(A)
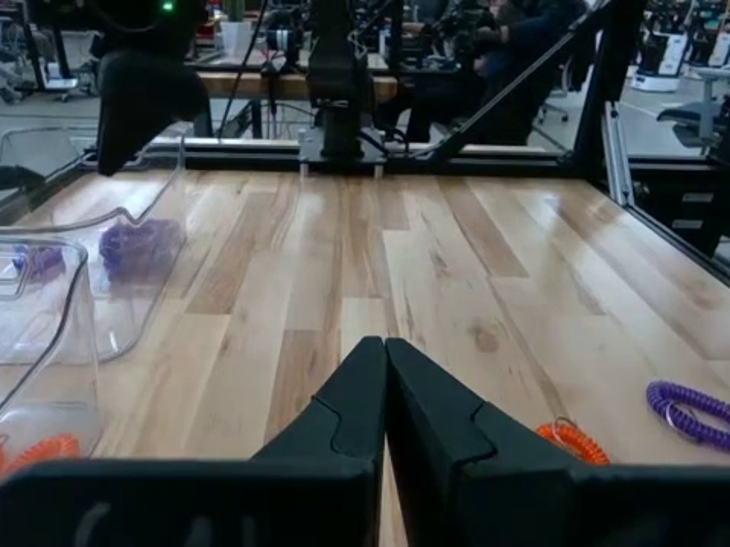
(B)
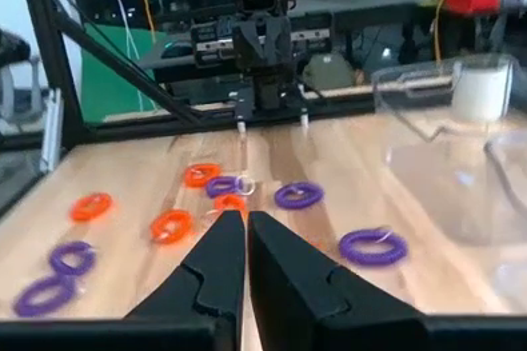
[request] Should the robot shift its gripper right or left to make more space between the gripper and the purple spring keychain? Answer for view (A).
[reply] right
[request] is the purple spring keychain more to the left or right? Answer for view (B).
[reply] right
